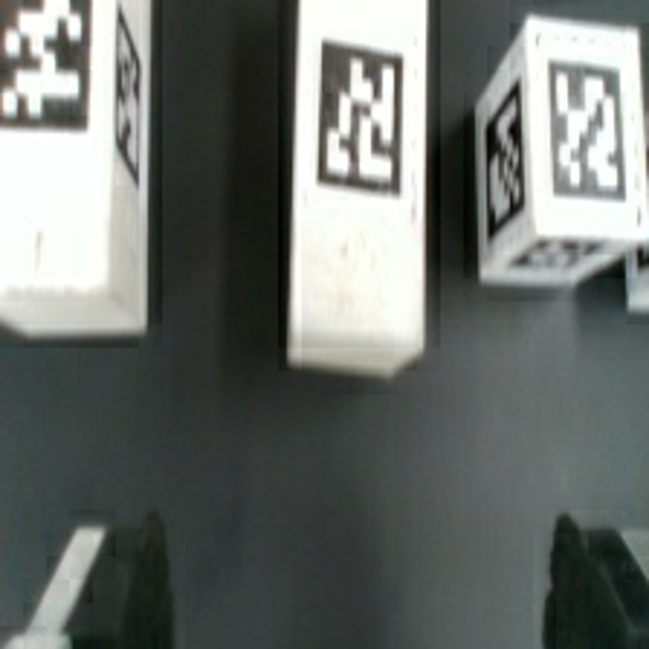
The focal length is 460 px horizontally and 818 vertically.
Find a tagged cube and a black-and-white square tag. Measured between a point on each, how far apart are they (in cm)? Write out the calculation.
Tagged cube: pixel (76, 79), depth ≈ 9.9 cm
Black-and-white square tag: pixel (360, 114), depth ≈ 10.6 cm
Gap across the image ≈ 6.2 cm
Depth gap = 10.6 − 9.9 = 0.7 cm
Total distance = √(gap across the image² + depth gap²) = √(6.2² + 0.7²) = 6.2 cm
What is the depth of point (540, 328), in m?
0.140
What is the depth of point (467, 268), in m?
0.138
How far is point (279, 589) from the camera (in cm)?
12.4
